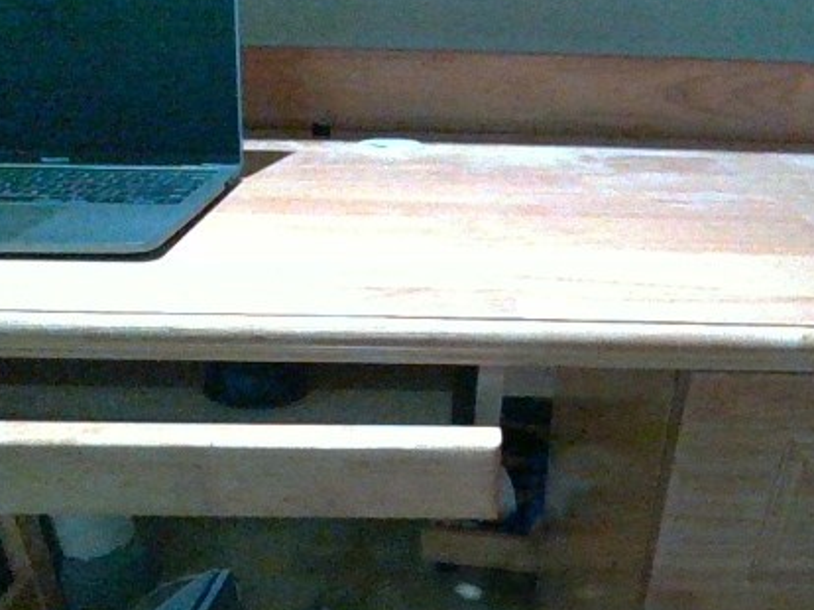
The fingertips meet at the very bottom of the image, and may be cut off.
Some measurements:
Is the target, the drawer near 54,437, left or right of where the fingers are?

left

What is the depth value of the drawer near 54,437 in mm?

342 mm

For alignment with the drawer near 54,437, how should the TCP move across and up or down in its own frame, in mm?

left by 192 mm and down by 109 mm

